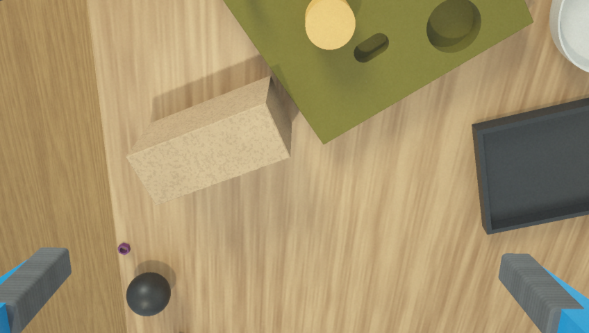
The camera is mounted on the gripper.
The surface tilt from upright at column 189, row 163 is 90°.
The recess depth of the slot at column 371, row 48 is 0.012 m.
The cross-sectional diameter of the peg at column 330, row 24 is 0.032 m.
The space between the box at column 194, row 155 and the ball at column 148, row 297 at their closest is 0.108 m.
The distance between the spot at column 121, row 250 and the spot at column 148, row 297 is 0.052 m.
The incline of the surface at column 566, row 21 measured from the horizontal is 0°.
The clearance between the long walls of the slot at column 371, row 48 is 0.014 m.
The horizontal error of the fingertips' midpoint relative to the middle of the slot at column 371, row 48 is 0.053 m.
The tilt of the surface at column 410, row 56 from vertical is 90°.
